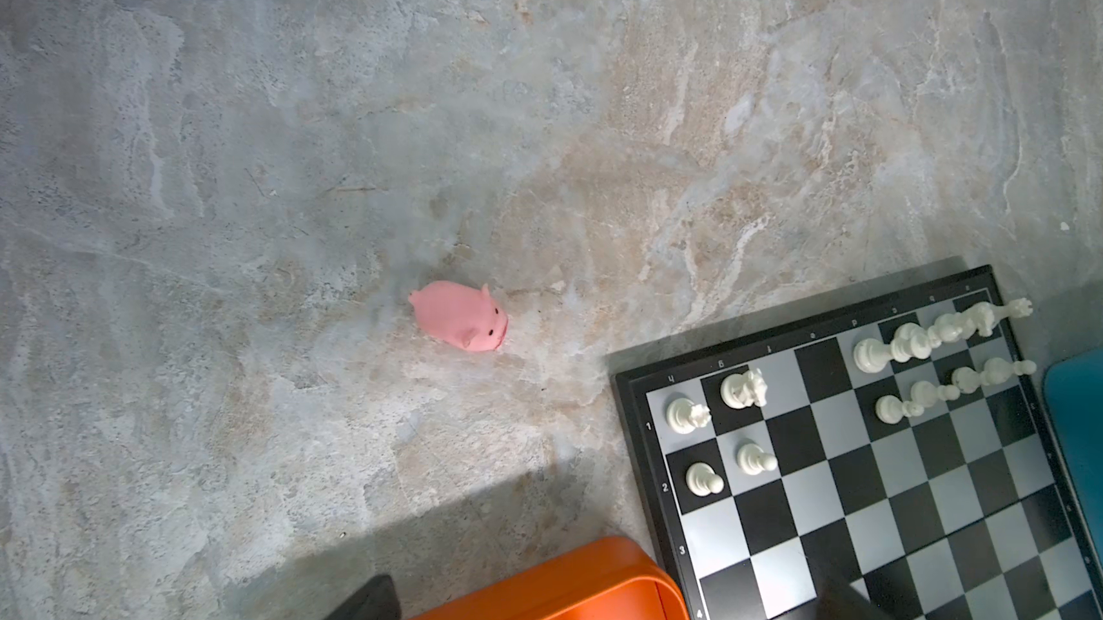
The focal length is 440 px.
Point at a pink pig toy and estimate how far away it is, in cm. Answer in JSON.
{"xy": [461, 315], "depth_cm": 21.9}
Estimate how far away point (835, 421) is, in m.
0.26
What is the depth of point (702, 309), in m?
0.27
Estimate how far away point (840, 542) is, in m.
0.25
